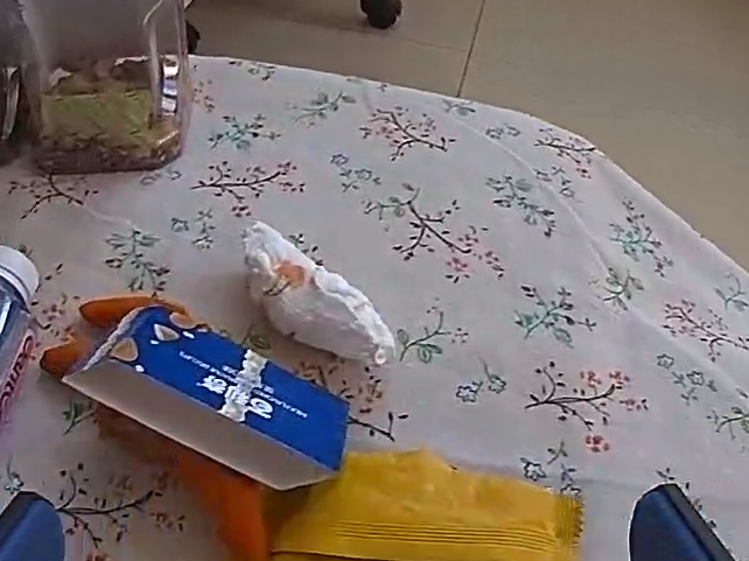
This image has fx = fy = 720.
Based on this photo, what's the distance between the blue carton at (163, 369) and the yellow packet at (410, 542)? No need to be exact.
11 cm
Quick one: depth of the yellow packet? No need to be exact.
24 cm
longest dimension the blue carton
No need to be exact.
10 cm
